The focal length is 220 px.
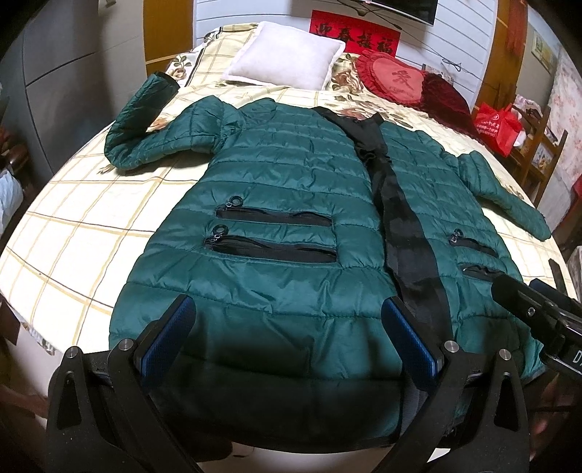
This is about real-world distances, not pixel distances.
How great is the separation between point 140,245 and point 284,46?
878mm

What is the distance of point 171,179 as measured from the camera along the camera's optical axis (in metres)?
0.29

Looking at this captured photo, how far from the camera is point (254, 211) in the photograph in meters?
0.21

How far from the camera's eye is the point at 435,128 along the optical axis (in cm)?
61.6

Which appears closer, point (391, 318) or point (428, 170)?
point (391, 318)

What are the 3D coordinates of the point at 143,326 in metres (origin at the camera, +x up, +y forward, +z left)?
(-0.060, 0.120, 0.098)

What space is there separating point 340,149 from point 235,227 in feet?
0.71

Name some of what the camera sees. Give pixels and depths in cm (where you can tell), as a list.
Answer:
- cream checked sheet (80, 218)
- red heart cushion (393, 80): 84.9 cm
- black zip band (396, 218)
- dark green quilted jacket (284, 174): 25.6 cm
- white pillow (284, 54): 64.3 cm

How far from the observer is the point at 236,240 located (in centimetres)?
18.8

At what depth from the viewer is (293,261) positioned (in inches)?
6.90

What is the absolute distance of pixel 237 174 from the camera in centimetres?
25.1

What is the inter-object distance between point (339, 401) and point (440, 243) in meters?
0.19

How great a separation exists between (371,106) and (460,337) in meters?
0.73

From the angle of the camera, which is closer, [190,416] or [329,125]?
[190,416]

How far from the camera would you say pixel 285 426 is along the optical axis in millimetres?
97

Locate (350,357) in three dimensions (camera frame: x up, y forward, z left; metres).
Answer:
(-0.076, 0.125, -0.040)

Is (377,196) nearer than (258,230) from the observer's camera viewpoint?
No

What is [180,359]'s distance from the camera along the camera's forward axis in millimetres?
116
